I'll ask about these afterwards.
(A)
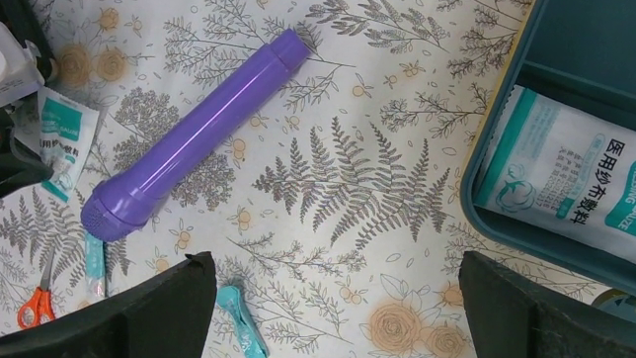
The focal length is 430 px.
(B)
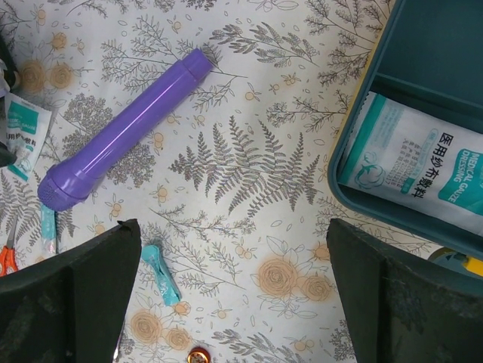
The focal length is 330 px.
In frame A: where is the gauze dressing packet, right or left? right
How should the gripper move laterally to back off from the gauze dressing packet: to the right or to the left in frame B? left
